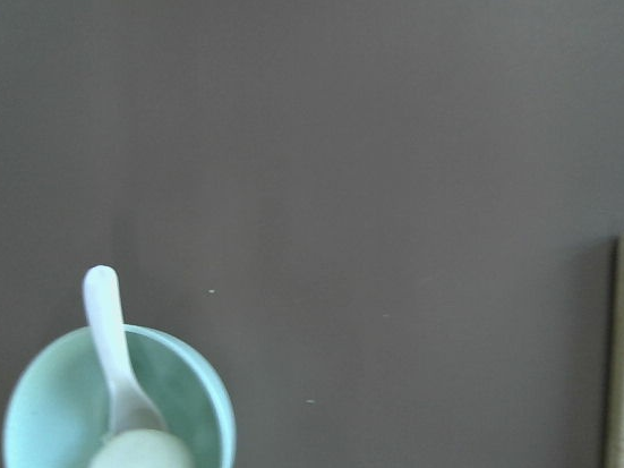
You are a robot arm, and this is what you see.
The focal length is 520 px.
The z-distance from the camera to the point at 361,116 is 31.7 centimetres.
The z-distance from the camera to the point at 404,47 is 31.4 centimetres.
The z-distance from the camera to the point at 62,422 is 31.4 centimetres.
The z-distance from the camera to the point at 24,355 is 35.5 centimetres.
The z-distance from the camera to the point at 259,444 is 32.2 centimetres.
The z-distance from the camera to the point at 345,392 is 31.3 centimetres.
